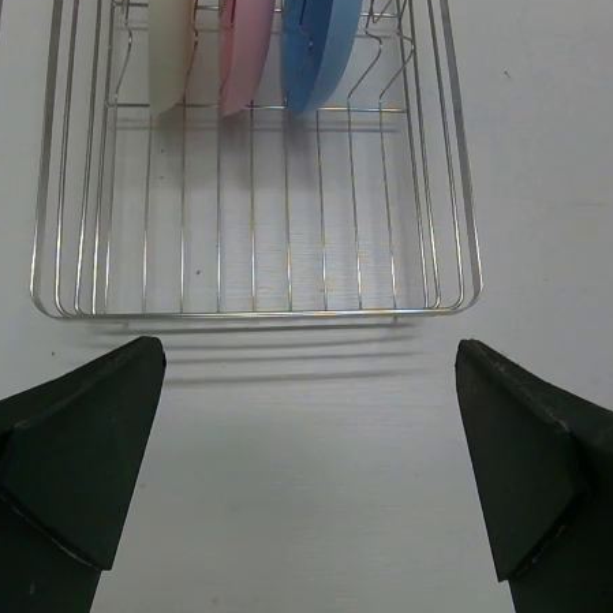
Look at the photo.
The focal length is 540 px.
Prompt: Report fingertip-to-dish rack seen at (257,314) range. In cm, please. No need to be exact. Answer in JSON.
Response: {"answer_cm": 31}

Prompt: left or right of the gripper, the plates seen at (251,26)? Answer in JSON.
Response: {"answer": "left"}

